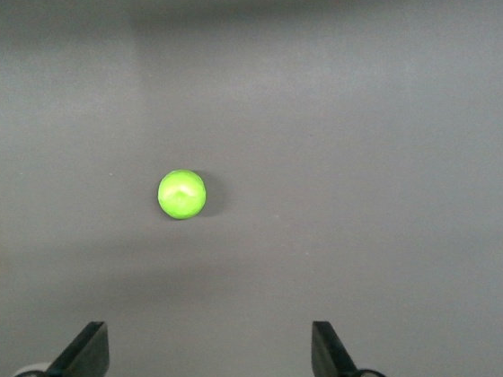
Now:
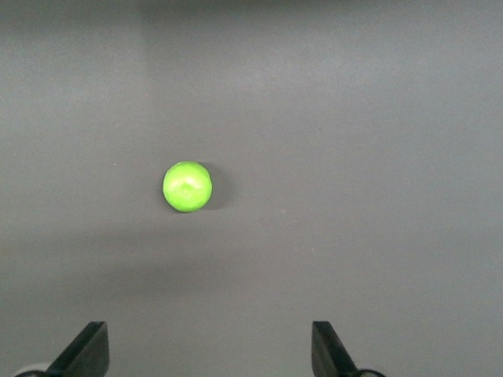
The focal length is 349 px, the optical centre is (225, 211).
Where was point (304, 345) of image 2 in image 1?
[302, 348]
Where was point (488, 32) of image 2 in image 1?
[471, 39]
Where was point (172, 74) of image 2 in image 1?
[165, 85]
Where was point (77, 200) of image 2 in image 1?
[75, 209]
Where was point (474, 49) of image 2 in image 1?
[458, 55]
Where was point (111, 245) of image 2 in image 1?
[109, 253]
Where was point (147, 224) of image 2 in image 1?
[144, 232]
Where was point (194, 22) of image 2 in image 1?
[185, 35]
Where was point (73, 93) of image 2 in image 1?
[69, 106]
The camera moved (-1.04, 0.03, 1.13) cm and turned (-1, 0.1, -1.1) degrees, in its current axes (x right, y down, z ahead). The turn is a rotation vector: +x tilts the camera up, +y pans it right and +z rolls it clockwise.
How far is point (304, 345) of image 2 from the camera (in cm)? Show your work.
Match in image 1: (302, 348)
Lens distortion: small
Without the rotation = (302, 348) rotated by (1, -0.1, 1.1) degrees = (298, 342)
Disparity in x = 298 - 304 = -6 px, too small to triangulate
Depth ≈ 66.0 cm
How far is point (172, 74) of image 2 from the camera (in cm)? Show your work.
Match in image 1: (165, 85)
Lens distortion: small
Without the rotation = (165, 85) rotated by (1, -0.1, 1.1) degrees = (166, 77)
Disparity in x = 166 - 172 = -6 px, too small to triangulate
Depth ≈ 53.8 cm
